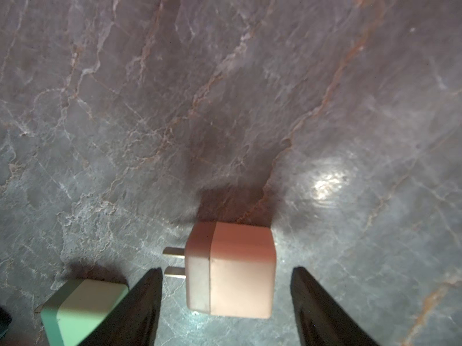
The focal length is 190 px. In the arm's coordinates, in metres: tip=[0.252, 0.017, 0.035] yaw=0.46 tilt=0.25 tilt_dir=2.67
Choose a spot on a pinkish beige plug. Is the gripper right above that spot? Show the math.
Pinkish beige plug: at (240, 264)
Spot straight below the gripper: (225, 278)
Offset right in the image ~ 0.008 m
Offset up in the image ~ 0.009 m
Image right, in the arm's axes = (cos(yaw), sin(yaw)) = (cos(0.46), sin(0.46)) = (0.896, 0.444)
Image up, in the arm's axes = (-sin(yaw), cos(yaw)) = (-0.444, 0.896)
Move = offset right * image right + offset up * image up = 0.008 * (0.896, 0.444) + 0.009 * (-0.444, 0.896) = (0.003, 0.012) m
Target = tip + move = (0.252, 0.017) + (0.003, 0.012) = (0.255, 0.029) m
Length of the move = sqrt(0.003**2 + 0.012**2) = 0.012 m
Lined up (within 0.02 m)? 0.012 < 0.02, so yes
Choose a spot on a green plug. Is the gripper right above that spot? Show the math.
Green plug: at (82, 308)
Spot straight below the gripper: (225, 278)
Offset right in the image ~ -0.092 m
Offset up in the image ~ -0.037 m
Image right, in the arm's axes = (cos(yaw), sin(yaw)) = (cos(0.46), sin(0.46)) = (0.896, 0.444)
Image up, in the arm's axes = (-sin(yaw), cos(yaw)) = (-0.444, 0.896)
Move = offset right * image right + offset up * image up = -0.092 * (0.896, 0.444) + (-0.037) * (-0.444, 0.896) = (-0.066, -0.074) m
Target = tip + move = (0.252, 0.017) + (-0.066, -0.074) = (0.186, -0.057) m
Length of the move = sqrt((-0.066)**2 + (-0.074)**2) = 0.099 m
Lined up (within 0.02 m)? 0.099 >= 0.02, so no
